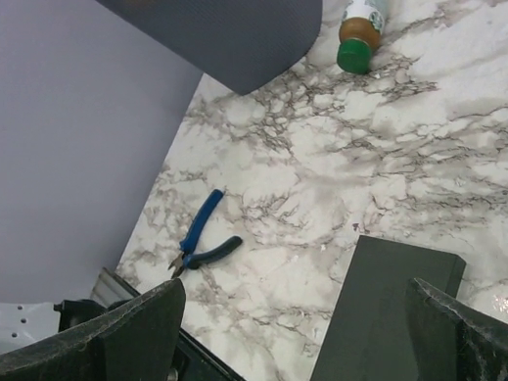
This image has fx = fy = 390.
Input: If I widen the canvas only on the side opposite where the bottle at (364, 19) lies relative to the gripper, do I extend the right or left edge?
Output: left
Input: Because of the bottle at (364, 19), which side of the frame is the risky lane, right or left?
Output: right
